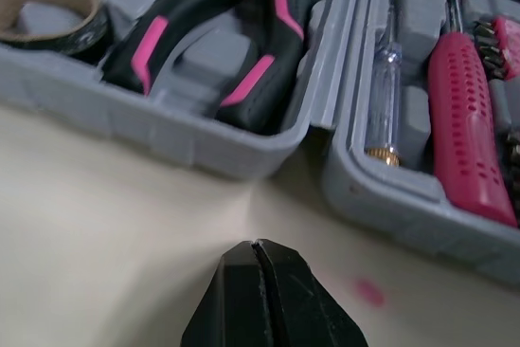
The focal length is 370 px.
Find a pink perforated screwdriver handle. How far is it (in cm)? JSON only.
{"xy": [467, 168], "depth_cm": 10.6}
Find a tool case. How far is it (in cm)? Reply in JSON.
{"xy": [402, 202], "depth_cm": 9.2}
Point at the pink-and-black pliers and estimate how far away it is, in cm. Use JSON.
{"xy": [132, 66], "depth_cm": 10.0}
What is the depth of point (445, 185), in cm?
10.5
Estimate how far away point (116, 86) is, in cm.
10.0
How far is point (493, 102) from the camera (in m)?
0.136
